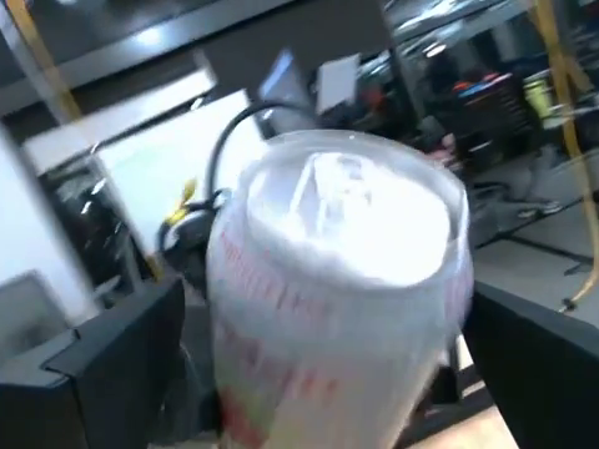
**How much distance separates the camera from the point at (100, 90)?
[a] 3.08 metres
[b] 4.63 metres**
a

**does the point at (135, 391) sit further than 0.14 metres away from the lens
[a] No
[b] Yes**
a

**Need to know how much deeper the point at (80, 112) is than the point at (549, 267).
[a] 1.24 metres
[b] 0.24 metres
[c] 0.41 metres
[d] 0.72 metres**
d

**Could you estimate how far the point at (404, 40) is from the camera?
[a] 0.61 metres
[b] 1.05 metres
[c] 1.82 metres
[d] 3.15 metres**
d

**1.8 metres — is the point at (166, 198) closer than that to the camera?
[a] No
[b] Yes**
a

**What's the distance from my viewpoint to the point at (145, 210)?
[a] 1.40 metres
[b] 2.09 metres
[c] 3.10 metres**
c

